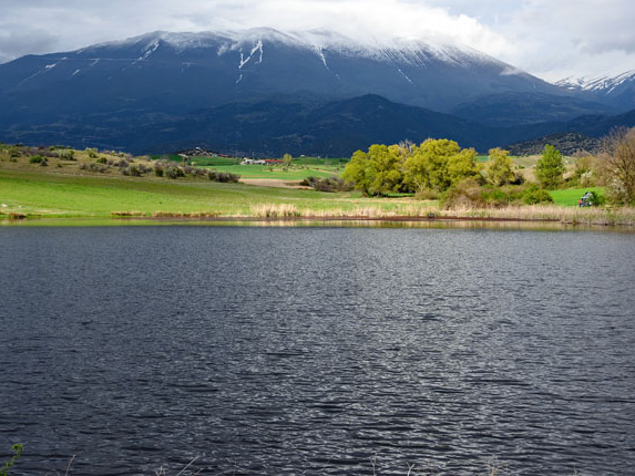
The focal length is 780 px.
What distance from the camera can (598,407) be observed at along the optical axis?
20359 millimetres

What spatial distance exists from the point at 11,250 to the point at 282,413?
4814cm

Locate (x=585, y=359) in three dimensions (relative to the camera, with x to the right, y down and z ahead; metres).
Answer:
(8.83, 4.01, 26.02)

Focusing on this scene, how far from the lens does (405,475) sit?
15356 millimetres

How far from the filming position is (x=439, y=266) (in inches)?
2186

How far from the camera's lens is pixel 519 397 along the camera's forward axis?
21204mm

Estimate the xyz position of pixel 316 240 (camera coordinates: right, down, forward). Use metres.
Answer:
(-0.15, 0.31, 77.92)

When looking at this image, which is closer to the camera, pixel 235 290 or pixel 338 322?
pixel 338 322

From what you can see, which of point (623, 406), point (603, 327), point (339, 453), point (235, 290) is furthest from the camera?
point (235, 290)

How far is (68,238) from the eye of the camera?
74.5 m

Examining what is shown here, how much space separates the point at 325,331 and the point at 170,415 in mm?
12235

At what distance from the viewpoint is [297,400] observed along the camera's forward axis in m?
20.5

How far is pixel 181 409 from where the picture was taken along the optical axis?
63.7 feet

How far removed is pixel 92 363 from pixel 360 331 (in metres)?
10.9

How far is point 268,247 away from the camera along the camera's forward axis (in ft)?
225

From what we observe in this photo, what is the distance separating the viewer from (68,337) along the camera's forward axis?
28.1 meters

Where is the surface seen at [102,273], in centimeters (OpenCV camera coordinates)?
(-1330, 224, 4774)

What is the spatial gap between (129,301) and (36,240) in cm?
3825

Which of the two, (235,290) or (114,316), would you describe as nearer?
(114,316)

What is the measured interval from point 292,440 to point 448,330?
15052 millimetres

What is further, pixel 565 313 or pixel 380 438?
pixel 565 313

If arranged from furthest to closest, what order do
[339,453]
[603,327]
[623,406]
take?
[603,327], [623,406], [339,453]

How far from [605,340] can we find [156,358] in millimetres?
16393
